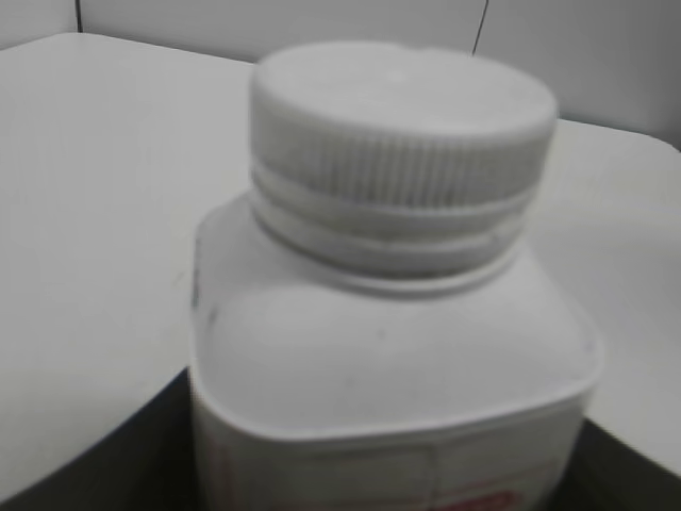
1. Which is closer to where the photo was taken from, the spot at (122, 138) or the spot at (19, 211)? Tell me briefly.
The spot at (19, 211).
2. At what distance from the camera does the spot at (120, 181) appear? Round it. Tell me briefly.
Approximately 0.28 metres.
3. From this vantage point, how far off is the spot at (652, 340)? Round it. Tell me briefly.
Approximately 0.22 metres.
4. What's the depth of the spot at (143, 38) in this frame? Round it. Tell me briefly.
0.52 metres or so.
5. Estimate depth: the spot at (50, 23). Round it. Answer in a sentence.
It's 0.49 metres away.
6. Depth reading at the spot at (598, 128)? Round it. Tell me briefly.
0.45 metres, roughly.
